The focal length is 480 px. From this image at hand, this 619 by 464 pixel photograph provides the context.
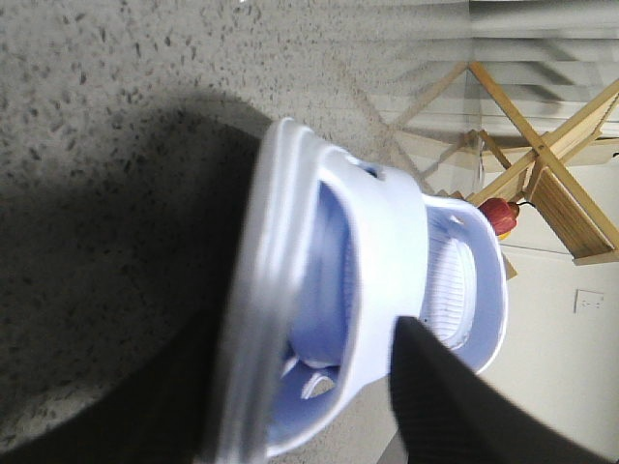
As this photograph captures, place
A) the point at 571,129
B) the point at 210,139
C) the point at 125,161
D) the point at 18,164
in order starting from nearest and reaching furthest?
the point at 18,164
the point at 125,161
the point at 210,139
the point at 571,129

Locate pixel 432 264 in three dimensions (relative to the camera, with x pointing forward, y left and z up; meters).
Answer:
(0.220, -0.057, -0.024)

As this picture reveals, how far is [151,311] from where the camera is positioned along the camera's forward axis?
0.469 ft

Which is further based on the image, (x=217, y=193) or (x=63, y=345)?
(x=217, y=193)

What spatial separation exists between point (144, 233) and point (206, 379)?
0.060 metres

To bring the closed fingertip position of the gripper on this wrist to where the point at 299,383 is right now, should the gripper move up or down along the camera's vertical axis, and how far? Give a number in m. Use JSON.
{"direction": "down", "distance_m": 0.025}

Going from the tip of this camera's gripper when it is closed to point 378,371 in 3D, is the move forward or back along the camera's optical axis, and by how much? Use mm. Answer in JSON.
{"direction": "forward", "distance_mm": 32}

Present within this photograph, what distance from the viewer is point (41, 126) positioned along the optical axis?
0.337 feet

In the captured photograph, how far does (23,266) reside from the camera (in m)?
0.103

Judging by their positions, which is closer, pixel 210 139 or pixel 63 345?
pixel 63 345

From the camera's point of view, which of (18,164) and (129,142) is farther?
(129,142)

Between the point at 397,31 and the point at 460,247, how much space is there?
0.200 m

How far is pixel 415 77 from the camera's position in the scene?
1.433 feet

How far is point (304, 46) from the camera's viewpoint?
0.215m

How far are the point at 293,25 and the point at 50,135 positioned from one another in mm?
126

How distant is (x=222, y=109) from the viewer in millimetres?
163

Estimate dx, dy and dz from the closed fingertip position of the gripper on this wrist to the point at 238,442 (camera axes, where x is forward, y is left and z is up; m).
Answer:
(-0.014, 0.015, -0.016)

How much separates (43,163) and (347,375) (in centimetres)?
9.3

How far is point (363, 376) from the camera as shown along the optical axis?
141mm

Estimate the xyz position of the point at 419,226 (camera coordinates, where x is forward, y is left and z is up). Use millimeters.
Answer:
(165, -38, -5)

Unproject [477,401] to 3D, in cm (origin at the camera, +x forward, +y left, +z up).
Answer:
(7.9, -2.7, -3.1)

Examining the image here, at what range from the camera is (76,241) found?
0.377 ft

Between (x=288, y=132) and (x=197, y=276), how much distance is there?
6.3 cm

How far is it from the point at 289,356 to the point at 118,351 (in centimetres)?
5.9

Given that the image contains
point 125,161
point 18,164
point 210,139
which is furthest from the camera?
point 210,139

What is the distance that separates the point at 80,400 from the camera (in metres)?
0.123

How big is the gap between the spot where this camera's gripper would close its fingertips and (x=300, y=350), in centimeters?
4.8
